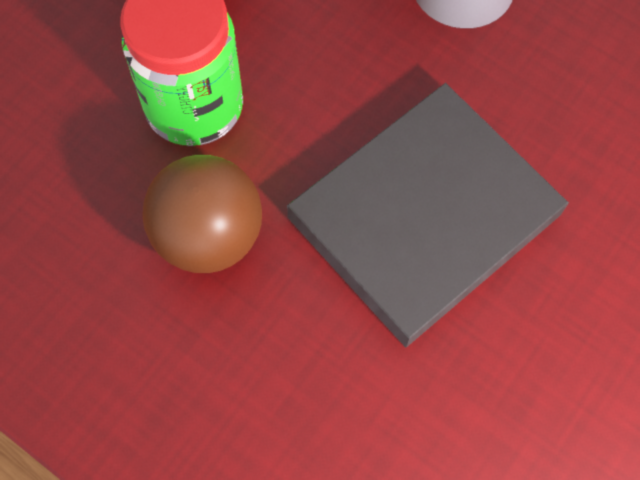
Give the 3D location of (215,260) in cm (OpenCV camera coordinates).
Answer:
(-5.7, 1.1, 50.8)

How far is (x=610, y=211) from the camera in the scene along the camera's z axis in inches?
22.31

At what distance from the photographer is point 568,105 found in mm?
592

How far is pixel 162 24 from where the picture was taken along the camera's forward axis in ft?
1.63

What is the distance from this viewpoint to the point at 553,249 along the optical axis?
557 mm

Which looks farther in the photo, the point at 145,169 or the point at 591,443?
the point at 145,169

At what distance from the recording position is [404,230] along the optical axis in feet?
1.76

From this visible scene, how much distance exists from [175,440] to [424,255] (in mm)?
173

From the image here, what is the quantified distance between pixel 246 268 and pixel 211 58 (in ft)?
0.41

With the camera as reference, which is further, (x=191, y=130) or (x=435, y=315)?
(x=191, y=130)

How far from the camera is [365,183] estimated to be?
54.8 cm

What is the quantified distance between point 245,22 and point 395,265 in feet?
0.65

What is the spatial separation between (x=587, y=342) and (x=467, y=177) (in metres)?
0.12

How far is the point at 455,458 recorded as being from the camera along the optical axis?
51.3 centimetres

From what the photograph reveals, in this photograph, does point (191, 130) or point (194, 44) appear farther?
point (191, 130)

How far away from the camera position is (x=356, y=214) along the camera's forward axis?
1.775ft

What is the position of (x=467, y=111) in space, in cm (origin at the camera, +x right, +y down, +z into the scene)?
(8.9, -7.8, 56.6)
